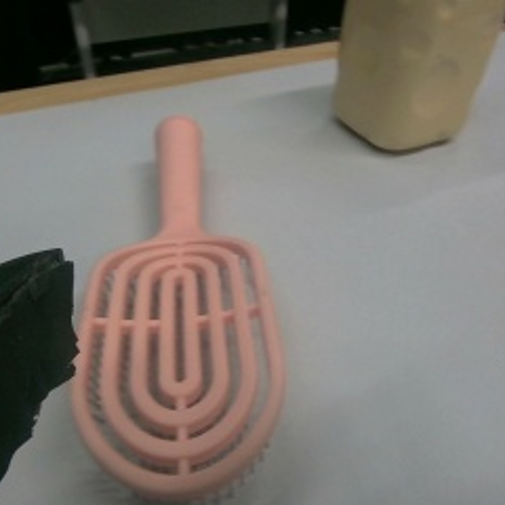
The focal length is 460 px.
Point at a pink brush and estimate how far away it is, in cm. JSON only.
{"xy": [177, 390], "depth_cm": 14.7}
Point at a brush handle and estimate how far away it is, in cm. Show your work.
Pixel: (177, 133)
Opposite edges: (161, 177), (201, 176)
Size in the image = sqrt((201 - 161)**2 + (177 - 176)**2) = 40 px
True size ~ 2.2 cm
Distance from the camera = focal length * true size / size in the image = 460 * 2.2 / 40 = 25.3 cm
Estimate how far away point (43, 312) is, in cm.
7.8
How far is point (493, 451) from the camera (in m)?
0.170
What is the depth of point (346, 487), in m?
0.159
